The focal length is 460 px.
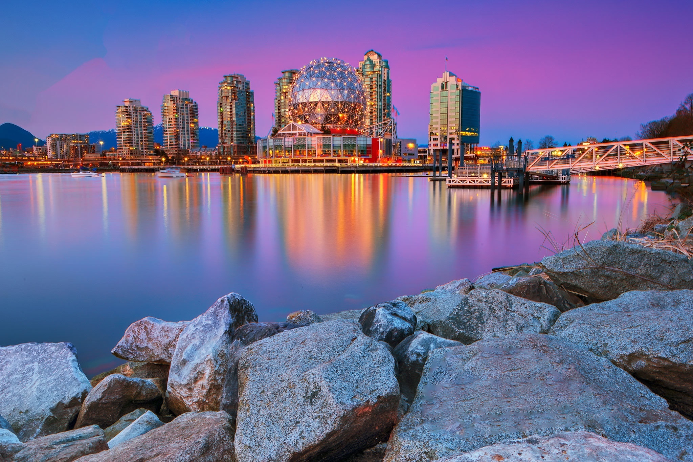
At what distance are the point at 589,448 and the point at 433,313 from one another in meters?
2.76

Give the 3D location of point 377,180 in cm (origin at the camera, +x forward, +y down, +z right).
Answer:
(5791, -635, 390)

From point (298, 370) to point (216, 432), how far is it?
623mm

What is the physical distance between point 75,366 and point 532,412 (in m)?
4.31

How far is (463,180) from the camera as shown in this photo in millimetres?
39438

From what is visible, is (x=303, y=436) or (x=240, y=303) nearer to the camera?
(x=303, y=436)

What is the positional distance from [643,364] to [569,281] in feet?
7.29

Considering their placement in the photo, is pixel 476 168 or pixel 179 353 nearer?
pixel 179 353

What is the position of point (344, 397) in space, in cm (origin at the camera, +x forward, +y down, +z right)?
(259, 94, -1)

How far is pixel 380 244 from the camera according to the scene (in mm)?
13945

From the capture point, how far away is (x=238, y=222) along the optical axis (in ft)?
62.0

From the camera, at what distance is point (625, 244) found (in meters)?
4.95

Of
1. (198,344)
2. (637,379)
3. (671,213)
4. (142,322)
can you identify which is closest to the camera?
(637,379)

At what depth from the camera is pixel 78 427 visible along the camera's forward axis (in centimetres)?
408

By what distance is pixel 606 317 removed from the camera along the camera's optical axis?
145 inches

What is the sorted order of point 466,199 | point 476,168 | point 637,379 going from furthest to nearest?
point 476,168 > point 466,199 > point 637,379

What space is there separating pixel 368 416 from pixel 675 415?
5.43 feet

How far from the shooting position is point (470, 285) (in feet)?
20.8

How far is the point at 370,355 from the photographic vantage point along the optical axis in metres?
3.01

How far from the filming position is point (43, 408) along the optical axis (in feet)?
13.6

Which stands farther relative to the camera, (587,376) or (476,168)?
(476,168)

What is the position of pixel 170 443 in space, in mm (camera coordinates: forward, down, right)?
(2818, 1305, -1078)

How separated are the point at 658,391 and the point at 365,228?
14.3m
